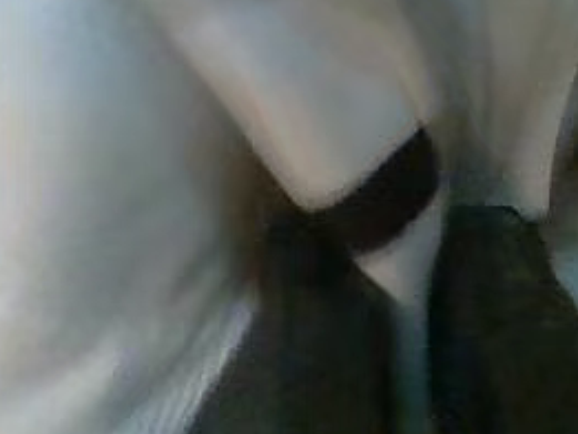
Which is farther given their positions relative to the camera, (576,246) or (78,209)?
(576,246)

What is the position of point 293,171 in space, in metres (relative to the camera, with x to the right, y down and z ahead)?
(0.000, -0.004, 0.072)

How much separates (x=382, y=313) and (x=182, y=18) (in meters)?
0.03

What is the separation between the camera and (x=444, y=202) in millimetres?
79

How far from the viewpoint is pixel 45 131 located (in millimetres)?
74

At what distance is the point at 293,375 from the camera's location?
2.71 inches

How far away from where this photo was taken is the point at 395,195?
74mm

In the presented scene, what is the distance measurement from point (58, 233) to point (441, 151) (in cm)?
3.5

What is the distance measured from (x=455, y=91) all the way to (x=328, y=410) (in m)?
0.03

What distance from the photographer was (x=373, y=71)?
7.0cm

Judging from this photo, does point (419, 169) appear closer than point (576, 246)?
Yes

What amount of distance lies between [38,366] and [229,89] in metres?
0.03

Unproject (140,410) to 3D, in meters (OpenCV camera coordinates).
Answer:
(-0.013, 0.017, 0.082)

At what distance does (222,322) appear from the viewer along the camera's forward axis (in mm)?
83

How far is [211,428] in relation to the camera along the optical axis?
0.225 ft

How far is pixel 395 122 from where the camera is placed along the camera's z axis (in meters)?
0.07

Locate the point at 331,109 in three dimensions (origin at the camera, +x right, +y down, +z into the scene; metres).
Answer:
(0.003, -0.008, 0.071)

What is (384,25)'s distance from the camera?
70 mm

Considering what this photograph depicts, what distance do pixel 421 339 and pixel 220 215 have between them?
0.068 ft
